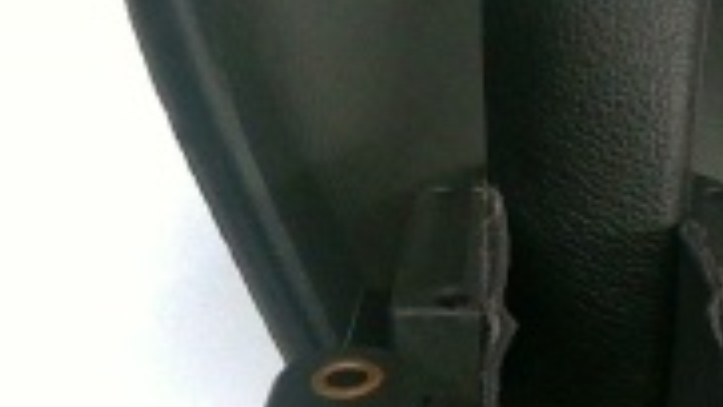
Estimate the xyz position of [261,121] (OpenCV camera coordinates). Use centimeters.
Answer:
(-1.4, -1.2, 12.8)

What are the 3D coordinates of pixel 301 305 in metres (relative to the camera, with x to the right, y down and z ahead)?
(-0.008, 0.014, 0.123)

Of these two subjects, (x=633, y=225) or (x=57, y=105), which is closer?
(x=633, y=225)

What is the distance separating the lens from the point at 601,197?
0.300ft

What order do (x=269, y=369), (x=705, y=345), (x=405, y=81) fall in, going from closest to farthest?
(x=705, y=345)
(x=405, y=81)
(x=269, y=369)

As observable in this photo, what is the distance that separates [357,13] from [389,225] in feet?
0.112

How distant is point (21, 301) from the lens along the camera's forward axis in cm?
35.9

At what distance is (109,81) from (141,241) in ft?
0.216

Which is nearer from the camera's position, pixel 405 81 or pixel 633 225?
pixel 633 225

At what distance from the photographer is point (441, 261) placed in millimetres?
85

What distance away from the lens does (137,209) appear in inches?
14.20

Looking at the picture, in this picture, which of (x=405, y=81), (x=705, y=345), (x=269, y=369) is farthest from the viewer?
(x=269, y=369)

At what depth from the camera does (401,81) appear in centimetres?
13.7

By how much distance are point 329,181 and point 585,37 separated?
5.1 centimetres

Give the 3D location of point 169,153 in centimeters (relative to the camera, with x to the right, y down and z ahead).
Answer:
(-7.5, -2.0, 36.2)

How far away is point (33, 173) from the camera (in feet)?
1.197

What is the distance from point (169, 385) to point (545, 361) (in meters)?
0.279

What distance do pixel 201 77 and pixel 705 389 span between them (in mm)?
77

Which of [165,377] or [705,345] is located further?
[165,377]

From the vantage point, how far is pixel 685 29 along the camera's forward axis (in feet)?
0.290

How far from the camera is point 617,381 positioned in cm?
9.3

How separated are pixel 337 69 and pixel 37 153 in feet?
0.859

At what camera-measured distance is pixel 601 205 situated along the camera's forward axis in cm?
9.1
